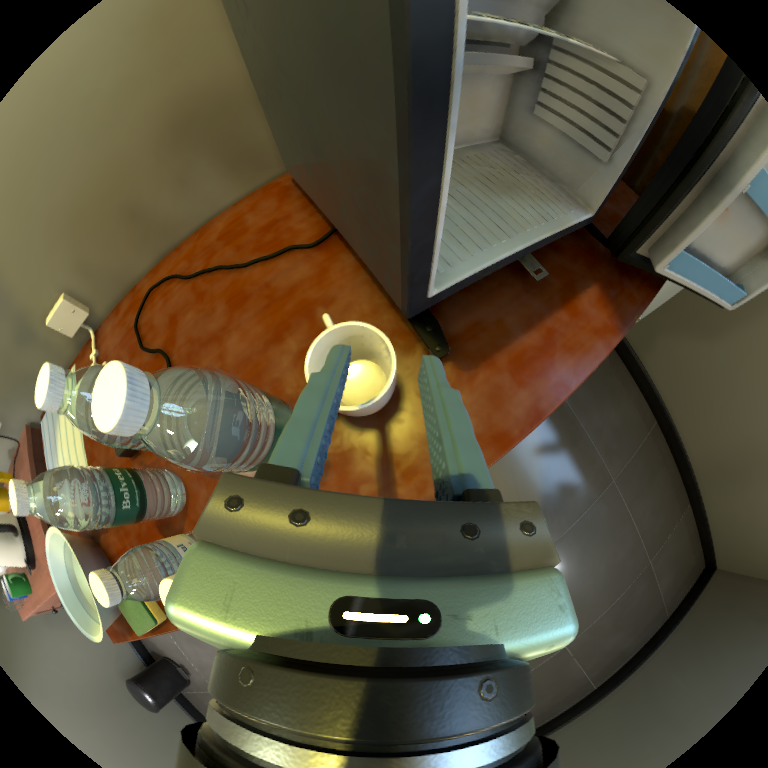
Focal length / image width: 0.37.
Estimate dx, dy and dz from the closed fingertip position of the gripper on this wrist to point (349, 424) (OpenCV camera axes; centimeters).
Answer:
(-3.9, 5.7, 14.5)

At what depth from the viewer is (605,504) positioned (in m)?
0.915

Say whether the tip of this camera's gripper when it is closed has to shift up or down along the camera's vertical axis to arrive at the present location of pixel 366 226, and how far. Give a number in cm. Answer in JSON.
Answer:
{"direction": "up", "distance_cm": 13.6}

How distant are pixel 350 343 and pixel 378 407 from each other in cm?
7.4

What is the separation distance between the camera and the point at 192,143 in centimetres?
27.1

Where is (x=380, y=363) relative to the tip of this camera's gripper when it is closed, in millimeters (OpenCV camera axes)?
(-5, -10, 146)

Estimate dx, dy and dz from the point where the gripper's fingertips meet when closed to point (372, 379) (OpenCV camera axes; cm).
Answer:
(-1.3, 0.8, 14.9)

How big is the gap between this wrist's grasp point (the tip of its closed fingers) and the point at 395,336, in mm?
172

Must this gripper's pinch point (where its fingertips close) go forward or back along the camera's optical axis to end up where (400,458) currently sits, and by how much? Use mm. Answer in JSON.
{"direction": "forward", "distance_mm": 132}

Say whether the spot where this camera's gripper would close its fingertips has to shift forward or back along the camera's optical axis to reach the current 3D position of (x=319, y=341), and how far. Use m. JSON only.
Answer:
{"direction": "forward", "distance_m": 0.084}

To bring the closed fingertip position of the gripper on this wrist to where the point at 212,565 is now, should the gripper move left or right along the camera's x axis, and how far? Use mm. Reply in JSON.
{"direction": "left", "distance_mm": 32}

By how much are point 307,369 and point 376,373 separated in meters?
0.095

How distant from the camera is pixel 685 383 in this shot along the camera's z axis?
2.406 feet

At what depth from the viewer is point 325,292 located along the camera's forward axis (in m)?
0.354

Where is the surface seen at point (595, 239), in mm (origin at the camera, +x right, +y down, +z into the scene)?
(366, -250, 357)

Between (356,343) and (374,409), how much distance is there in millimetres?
74

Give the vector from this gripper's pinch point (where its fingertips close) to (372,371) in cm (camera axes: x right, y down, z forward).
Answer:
(-1.4, -0.1, 15.1)

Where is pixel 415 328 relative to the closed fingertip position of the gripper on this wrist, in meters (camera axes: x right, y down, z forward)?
(0.034, -0.048, 0.142)

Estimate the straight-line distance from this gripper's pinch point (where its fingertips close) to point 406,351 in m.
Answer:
0.164

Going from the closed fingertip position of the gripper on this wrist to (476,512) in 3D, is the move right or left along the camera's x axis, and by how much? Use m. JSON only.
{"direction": "right", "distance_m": 0.021}
